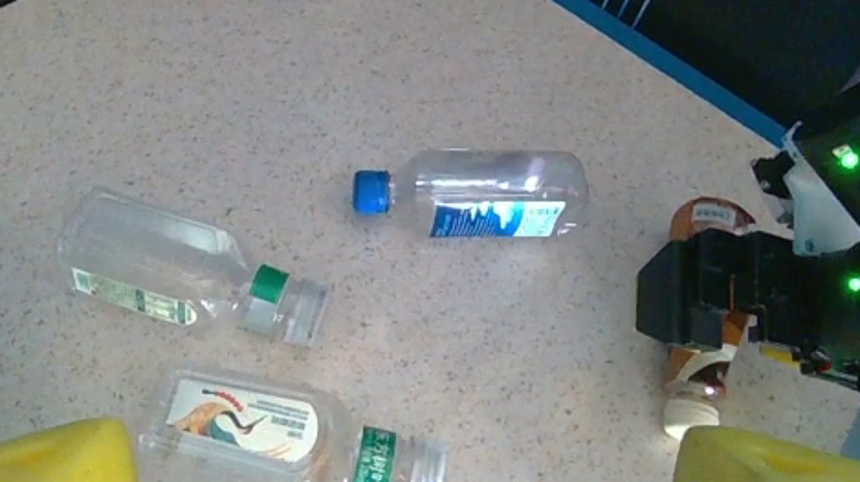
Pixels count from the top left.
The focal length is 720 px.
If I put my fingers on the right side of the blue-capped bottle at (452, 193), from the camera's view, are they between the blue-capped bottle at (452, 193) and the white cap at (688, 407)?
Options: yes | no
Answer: yes
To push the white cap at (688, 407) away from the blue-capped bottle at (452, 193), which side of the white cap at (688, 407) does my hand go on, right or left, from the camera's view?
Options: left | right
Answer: left
